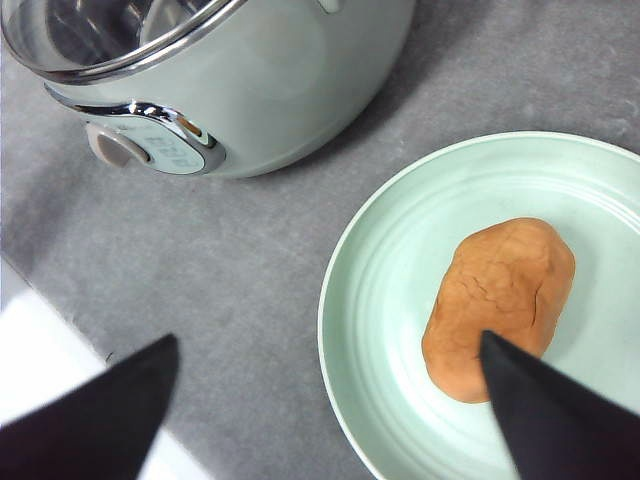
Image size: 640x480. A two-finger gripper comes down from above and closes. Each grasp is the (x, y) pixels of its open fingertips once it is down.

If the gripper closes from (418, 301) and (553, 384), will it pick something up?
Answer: Yes

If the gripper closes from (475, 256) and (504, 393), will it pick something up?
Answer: No

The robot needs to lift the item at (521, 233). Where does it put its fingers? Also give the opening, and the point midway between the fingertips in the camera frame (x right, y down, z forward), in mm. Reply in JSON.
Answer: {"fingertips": [[425, 286], [581, 343]], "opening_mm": 74, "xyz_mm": [82, 36, 220]}

